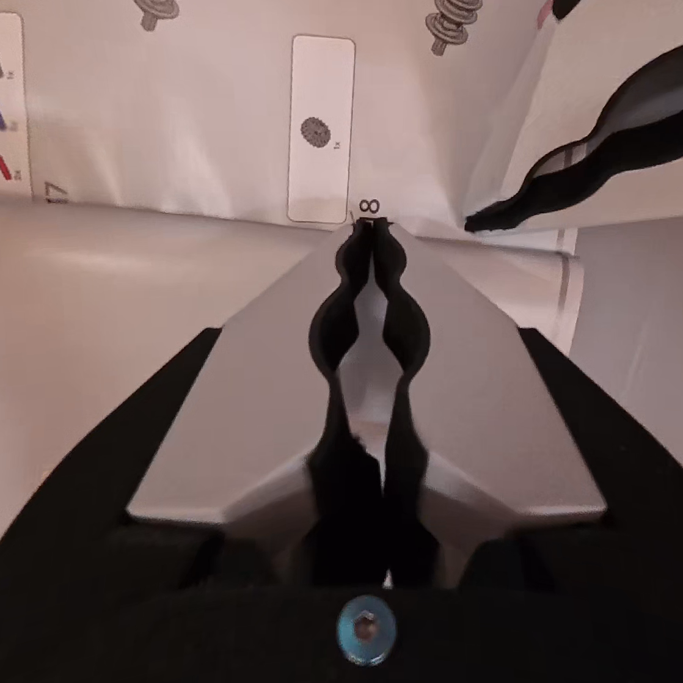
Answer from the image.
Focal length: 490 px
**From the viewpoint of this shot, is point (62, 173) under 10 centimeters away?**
nope

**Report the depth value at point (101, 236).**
~14.8 centimeters

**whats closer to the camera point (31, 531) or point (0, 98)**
point (31, 531)

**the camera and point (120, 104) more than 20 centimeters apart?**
nope

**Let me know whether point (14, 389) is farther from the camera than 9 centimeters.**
yep

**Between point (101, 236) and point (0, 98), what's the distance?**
~5.0 centimeters

